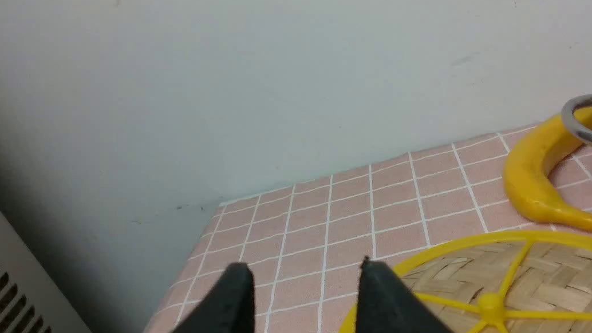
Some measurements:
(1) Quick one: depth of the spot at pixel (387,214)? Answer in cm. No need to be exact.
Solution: About 47cm.
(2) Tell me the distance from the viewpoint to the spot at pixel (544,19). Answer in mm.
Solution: About 487mm.
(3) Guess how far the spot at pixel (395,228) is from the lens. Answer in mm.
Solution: About 448mm.
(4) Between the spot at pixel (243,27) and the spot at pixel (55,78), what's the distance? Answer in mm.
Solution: About 225mm.
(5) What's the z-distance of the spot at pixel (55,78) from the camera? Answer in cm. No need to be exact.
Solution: About 58cm.
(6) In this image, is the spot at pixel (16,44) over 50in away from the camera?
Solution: Nope.
